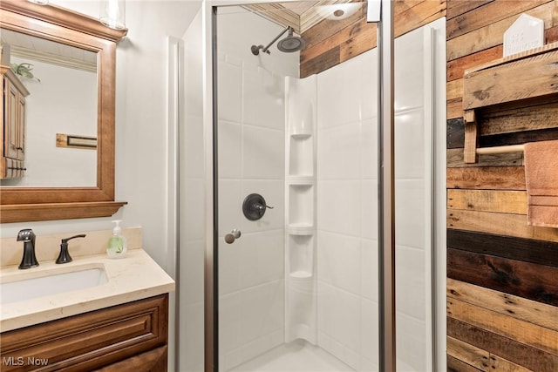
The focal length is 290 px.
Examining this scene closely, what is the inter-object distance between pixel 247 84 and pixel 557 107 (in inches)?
40.4

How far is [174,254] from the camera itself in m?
1.44

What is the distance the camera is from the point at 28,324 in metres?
0.69

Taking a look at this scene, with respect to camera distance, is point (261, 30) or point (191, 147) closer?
point (261, 30)

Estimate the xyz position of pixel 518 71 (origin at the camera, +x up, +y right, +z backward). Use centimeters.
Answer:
(38, 79, -95)

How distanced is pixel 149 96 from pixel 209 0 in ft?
1.85

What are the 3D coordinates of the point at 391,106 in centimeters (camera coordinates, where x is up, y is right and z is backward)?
(26, 36, -93)

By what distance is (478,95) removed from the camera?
3.43 feet

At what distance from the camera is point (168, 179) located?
1.44m

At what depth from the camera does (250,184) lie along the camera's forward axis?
1074 millimetres

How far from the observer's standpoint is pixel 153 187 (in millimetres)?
1408

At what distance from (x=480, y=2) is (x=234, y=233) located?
4.17ft

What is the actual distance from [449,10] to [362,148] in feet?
2.34

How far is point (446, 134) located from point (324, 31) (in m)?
0.63

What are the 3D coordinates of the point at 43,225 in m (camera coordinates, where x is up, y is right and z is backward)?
(-0.16, -0.95, -1.16)

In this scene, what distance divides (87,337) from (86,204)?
0.61 meters

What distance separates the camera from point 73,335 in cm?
76

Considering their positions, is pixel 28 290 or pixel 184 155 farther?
pixel 184 155

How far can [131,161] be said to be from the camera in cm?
135

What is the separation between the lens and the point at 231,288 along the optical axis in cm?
109

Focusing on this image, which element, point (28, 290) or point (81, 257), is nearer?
point (28, 290)
